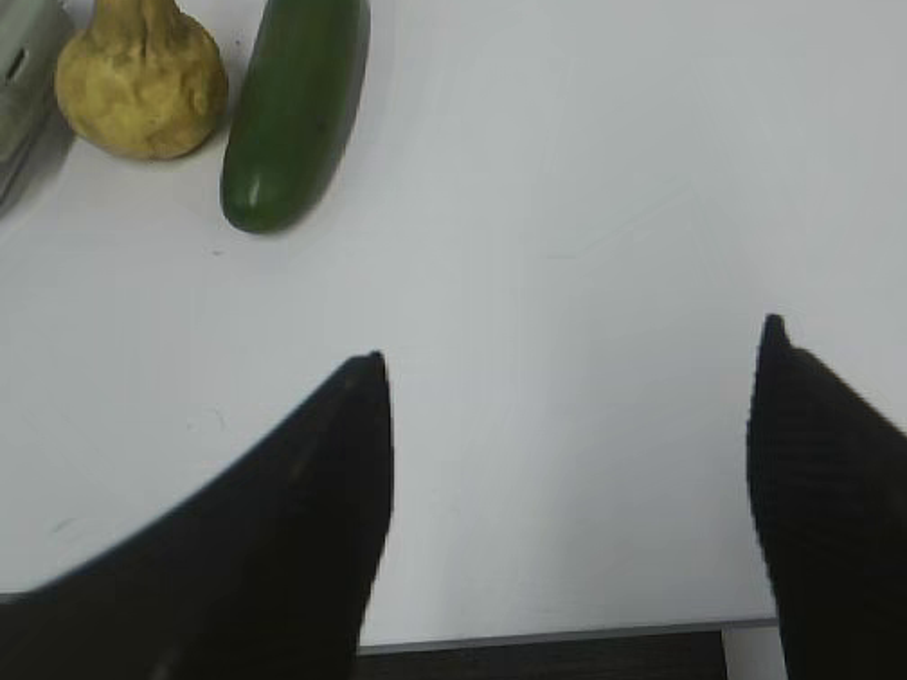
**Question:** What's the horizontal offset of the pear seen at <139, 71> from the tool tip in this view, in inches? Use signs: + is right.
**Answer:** -7.1

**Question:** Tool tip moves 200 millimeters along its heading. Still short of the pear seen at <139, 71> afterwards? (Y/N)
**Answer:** Y

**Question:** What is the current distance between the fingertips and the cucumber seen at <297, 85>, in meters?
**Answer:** 0.320

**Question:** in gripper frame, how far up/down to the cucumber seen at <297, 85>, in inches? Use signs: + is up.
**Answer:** -1.4

